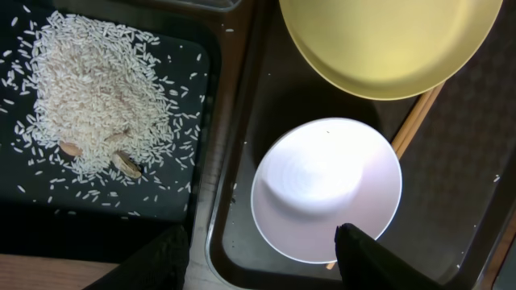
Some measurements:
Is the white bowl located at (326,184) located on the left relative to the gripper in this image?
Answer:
no
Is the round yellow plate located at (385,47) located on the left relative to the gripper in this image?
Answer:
no
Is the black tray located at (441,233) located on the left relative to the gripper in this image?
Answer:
no
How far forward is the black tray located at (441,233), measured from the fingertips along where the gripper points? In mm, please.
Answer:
137 mm
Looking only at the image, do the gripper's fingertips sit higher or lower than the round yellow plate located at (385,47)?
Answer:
lower
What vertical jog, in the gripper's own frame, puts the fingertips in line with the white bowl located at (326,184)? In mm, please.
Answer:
68 mm down
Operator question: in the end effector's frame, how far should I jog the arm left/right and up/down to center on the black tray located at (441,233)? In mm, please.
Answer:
194 mm to the right, 134 mm down
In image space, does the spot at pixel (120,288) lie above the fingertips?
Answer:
no
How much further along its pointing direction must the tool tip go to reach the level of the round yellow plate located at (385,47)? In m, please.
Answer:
0.168 m
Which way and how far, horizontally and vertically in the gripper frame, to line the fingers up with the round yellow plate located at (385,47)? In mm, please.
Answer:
109 mm to the right, 50 mm up
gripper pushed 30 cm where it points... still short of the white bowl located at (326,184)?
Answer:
no
